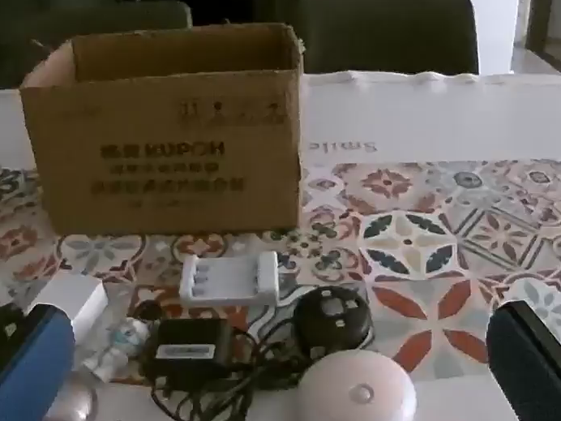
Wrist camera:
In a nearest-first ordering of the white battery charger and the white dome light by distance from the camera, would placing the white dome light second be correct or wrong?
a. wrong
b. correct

a. wrong

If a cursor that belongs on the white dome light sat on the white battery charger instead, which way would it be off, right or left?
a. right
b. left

b. left

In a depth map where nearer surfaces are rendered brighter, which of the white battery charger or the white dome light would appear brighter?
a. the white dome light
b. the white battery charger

a. the white dome light

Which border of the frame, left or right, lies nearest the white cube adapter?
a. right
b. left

b. left

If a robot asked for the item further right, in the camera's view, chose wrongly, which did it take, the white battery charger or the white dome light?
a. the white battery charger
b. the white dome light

a. the white battery charger

